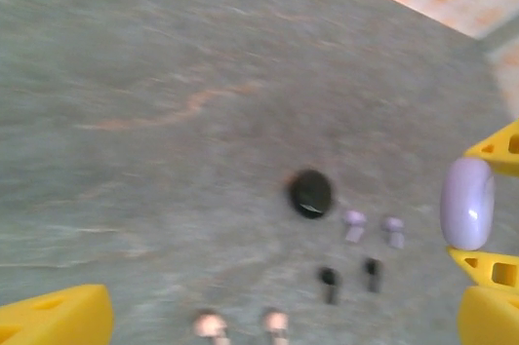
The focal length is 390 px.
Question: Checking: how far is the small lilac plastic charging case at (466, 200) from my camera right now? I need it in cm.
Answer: Approximately 18.4 centimetres.

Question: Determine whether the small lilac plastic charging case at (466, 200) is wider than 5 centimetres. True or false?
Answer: false

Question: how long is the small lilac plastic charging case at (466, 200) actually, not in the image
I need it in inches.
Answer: It comes to about 1.8 inches.

